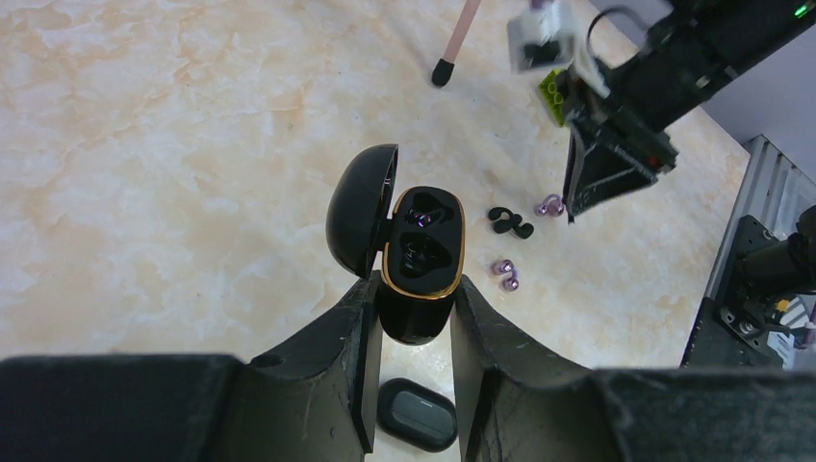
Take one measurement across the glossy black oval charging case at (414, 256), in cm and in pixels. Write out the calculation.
True span ≈ 4.9 cm
Edge pixels: (351, 163), (451, 309)
Span in pixels = √((451 − 351)² + (309 − 163)²) = 177 px
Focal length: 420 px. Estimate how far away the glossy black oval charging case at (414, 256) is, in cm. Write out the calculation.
Depth = focal length × true span ÷ span in pixels = 420 × 4.9 ÷ 177 = 11.6 cm
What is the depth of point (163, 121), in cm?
33.0
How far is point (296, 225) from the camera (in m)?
0.337
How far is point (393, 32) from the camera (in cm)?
46.8
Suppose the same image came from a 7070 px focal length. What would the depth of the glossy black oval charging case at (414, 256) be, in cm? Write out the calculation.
Depth = focal length × true span ÷ span in pixels = 7070 × 4.9 ÷ 177 = 195.7 cm
